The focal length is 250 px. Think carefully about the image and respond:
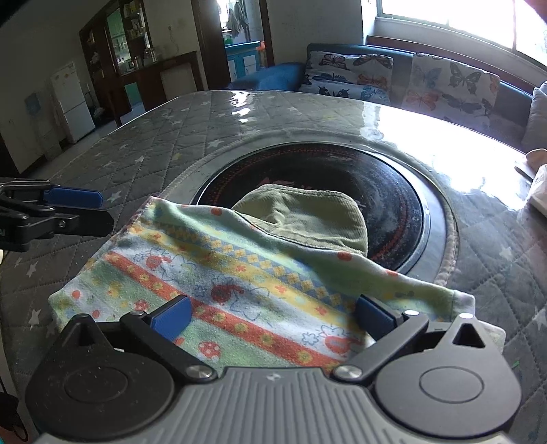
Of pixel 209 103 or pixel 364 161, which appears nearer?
pixel 364 161

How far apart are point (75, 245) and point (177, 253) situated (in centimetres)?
17.0

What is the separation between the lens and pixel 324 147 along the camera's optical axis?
12.37 inches

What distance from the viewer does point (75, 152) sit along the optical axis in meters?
2.757

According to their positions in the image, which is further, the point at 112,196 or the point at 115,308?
the point at 112,196

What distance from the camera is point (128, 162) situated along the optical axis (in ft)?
1.192

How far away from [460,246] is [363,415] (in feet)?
0.655

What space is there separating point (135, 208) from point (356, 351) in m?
0.266

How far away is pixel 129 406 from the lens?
0.038 metres

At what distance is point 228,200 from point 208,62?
8.817ft

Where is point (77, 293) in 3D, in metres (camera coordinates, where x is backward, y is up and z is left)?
(-0.164, -0.048, 0.166)

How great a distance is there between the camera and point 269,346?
12.7 centimetres

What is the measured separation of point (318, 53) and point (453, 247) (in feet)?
6.011

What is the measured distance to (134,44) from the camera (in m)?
2.332

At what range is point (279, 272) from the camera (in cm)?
16.5

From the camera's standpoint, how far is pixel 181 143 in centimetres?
37.5

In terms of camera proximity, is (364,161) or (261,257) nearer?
(261,257)

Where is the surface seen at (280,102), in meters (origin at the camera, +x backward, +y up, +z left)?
(-0.465, 0.271, -0.014)

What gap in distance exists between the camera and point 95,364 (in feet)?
0.158

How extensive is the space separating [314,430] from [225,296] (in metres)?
0.120

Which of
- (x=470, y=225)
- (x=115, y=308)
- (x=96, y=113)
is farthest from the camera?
(x=96, y=113)

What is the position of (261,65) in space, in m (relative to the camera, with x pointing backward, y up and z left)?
(-3.053, 2.456, 0.178)

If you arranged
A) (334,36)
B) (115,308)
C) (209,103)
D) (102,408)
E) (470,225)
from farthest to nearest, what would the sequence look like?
(334,36), (209,103), (470,225), (115,308), (102,408)
